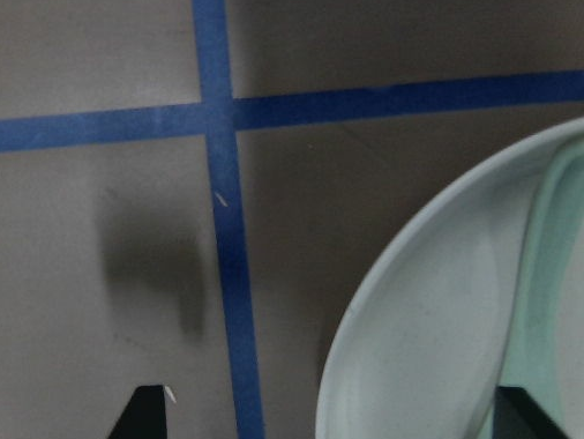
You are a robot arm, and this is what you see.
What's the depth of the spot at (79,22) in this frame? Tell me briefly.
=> Maybe 170 millimetres.
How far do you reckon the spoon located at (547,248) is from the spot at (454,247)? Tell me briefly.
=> Just about 33 millimetres.
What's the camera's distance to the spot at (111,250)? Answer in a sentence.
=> The depth is 189 millimetres.
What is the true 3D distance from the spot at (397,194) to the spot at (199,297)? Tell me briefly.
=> roughly 81 millimetres
